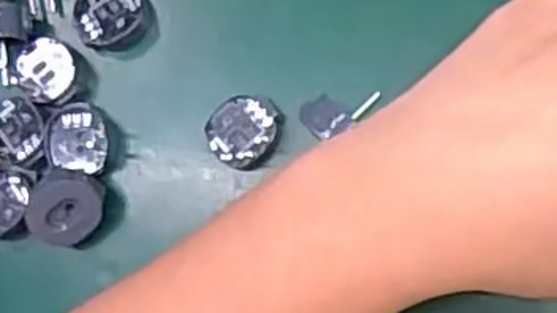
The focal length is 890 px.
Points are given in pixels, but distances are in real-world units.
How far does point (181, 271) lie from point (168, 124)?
0.291 feet

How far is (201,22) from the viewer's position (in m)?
0.35

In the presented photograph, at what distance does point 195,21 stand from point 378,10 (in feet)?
0.24

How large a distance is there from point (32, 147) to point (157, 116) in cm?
5.0

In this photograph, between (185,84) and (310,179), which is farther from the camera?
(185,84)

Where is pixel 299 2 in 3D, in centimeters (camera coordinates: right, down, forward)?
(0.8, -5.9, 34.5)

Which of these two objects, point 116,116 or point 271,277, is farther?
point 116,116

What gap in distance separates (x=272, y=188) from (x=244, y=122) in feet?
0.22

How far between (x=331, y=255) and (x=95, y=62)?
150 mm

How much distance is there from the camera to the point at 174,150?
1.152 ft

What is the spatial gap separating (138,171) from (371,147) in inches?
4.70

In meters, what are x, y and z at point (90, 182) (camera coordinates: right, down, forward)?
(-0.071, 0.010, 0.339)

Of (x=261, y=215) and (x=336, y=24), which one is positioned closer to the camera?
(x=261, y=215)

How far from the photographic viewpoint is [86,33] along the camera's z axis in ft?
1.16

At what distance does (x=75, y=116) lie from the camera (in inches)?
13.77

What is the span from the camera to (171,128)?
1.154ft

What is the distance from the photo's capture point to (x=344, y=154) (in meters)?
0.27

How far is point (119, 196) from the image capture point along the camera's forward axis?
0.35 meters

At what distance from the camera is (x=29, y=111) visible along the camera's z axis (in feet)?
1.16

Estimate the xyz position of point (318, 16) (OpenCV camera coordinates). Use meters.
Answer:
(0.016, -0.054, 0.343)

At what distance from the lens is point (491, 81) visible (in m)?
0.27
